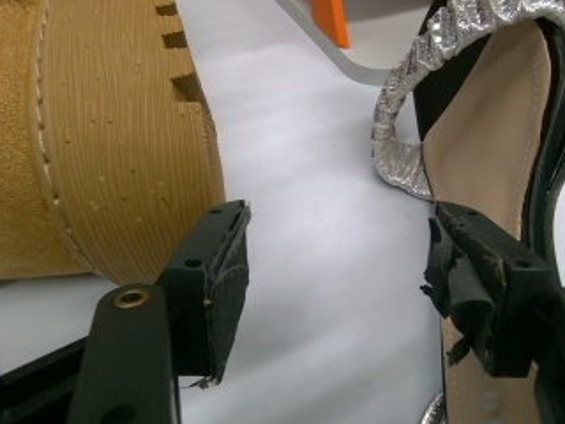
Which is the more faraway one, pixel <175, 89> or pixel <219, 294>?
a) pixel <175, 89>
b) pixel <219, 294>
a)
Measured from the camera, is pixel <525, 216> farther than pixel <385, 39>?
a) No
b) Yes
a)
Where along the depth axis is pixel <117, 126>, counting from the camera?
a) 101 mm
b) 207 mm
a)
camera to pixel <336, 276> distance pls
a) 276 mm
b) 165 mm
b)
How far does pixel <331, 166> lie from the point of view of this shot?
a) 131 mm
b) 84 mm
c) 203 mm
c)
